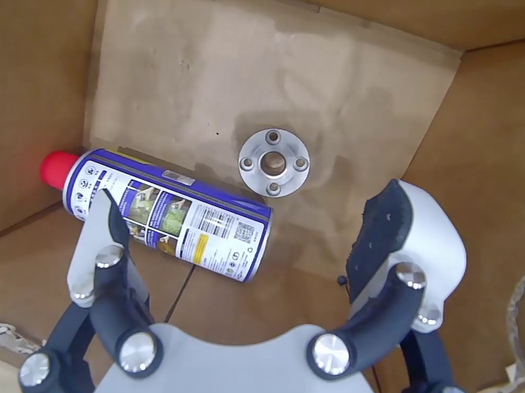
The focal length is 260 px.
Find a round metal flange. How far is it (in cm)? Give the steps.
Location: (272, 158)
Opposite edges: (238, 163), (309, 163)
Span in pixels = 309 − 238 = 71 px
Physical span ≈ 5.7 cm
Distance from the camera = focal length × physical span ÷ span in pixels = 260 × 5.7 ÷ 71 = 20.9 cm
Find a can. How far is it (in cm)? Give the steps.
Location: (180, 215)
Opposite edges: (67, 173), (265, 248)
Span in pixels = √((265 − 67)² + (248 − 173)²) = 212 px
Physical span ≈ 15.8 cm
Distance from the camera = focal length × physical span ÷ span in pixels = 260 × 15.8 ÷ 212 = 19.4 cm
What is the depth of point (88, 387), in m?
0.066
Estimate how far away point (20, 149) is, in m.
0.183
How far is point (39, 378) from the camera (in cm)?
6.1
